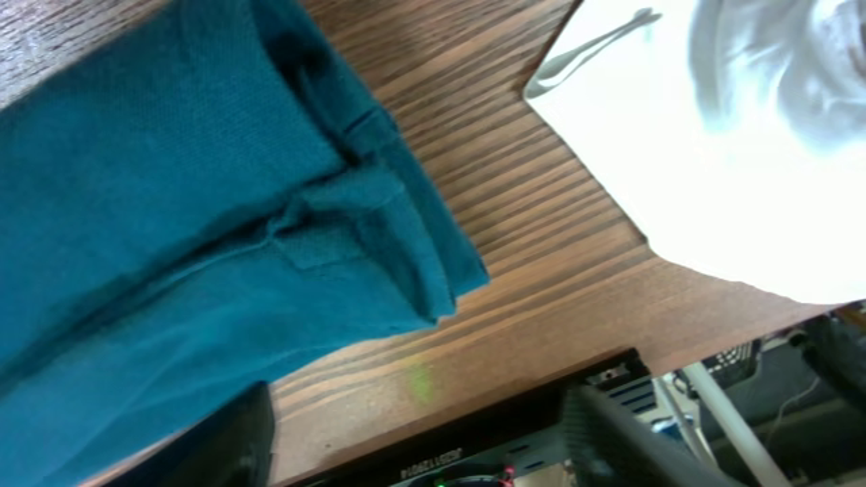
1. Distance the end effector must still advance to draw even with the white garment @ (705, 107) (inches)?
about 3.5 inches
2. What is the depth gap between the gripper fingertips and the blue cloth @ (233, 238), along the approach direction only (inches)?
about 1.8 inches
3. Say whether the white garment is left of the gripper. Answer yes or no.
no
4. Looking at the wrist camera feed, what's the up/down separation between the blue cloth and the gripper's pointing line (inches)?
up by 0.7 inches
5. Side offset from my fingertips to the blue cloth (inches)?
left by 2.3 inches
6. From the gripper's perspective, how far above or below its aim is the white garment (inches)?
up by 2.0 inches
